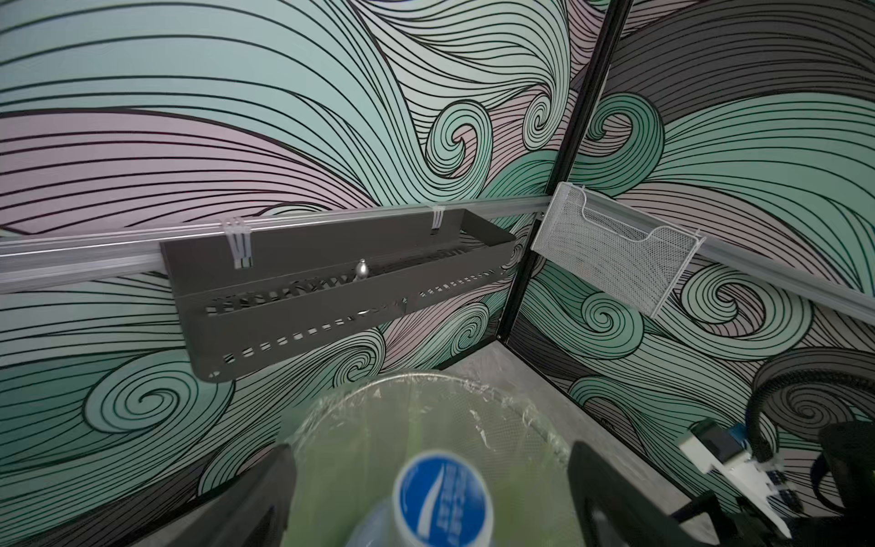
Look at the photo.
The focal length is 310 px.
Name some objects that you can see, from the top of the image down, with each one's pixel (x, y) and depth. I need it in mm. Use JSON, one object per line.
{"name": "white mesh basket", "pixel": [638, 268], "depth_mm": 587}
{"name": "dark gray metal basket", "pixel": [279, 351], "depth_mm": 274}

